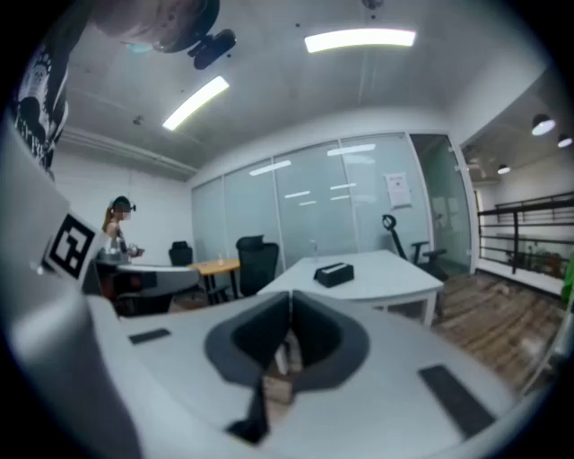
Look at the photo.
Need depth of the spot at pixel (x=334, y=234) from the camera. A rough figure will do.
71 inches
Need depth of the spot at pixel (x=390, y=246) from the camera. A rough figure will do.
61 inches
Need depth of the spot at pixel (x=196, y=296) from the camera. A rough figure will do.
91 inches
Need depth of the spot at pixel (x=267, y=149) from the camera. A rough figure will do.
86 inches
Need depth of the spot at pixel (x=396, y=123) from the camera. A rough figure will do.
57 inches
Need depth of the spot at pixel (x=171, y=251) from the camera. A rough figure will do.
93 inches
